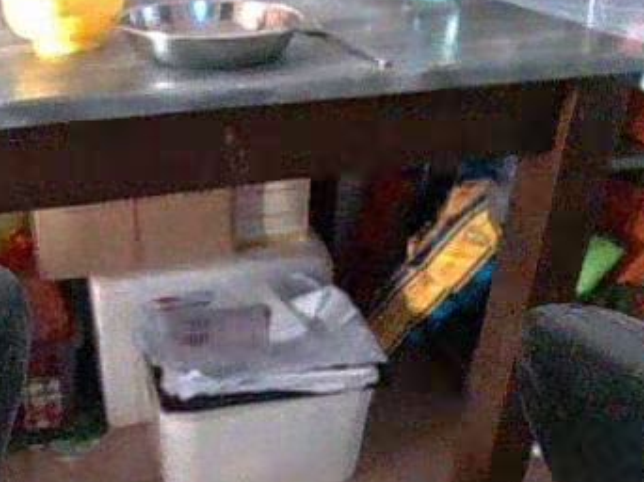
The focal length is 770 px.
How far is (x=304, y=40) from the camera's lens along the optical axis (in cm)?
71.9

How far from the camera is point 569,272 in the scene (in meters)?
0.853

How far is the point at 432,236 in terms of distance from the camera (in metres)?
1.145

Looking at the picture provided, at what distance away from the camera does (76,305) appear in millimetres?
1192

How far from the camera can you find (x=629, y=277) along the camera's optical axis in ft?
4.320

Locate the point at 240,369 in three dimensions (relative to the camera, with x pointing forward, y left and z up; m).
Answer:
(1.024, 0.111, -0.174)

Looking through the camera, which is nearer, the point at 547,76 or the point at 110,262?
the point at 547,76

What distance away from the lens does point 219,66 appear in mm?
612

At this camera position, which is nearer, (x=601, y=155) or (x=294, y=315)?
(x=601, y=155)

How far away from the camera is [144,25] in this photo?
2.181ft

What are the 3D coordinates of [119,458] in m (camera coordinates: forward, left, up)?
(1.209, 0.330, -0.356)

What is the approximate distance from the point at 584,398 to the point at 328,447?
1.093 meters

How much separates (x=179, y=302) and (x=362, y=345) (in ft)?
0.937

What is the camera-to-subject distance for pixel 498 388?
0.919 meters

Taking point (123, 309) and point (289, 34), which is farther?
point (123, 309)

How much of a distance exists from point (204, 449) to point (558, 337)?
40.10 inches

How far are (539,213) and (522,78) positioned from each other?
0.592 feet

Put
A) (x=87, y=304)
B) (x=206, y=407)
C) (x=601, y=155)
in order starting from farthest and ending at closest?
(x=87, y=304)
(x=206, y=407)
(x=601, y=155)

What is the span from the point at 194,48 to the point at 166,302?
627 millimetres

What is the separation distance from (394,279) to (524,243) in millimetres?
403

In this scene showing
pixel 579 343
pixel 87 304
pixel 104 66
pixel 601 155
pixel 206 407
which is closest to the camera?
pixel 579 343

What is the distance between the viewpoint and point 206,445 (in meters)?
1.055

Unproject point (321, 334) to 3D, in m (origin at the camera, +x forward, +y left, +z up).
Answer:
(1.103, 0.003, -0.133)
